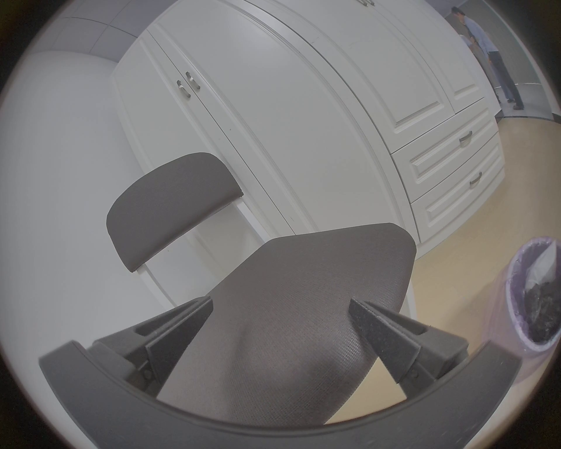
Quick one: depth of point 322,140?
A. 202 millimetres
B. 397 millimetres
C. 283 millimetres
B. 397 millimetres
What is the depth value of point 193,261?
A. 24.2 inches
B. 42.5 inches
A. 24.2 inches
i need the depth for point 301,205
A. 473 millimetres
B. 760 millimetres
A. 473 millimetres
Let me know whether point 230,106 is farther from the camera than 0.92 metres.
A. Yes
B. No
B. No
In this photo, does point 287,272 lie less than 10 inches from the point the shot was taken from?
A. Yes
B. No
A. Yes
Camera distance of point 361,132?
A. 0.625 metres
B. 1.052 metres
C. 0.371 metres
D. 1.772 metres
C. 0.371 metres
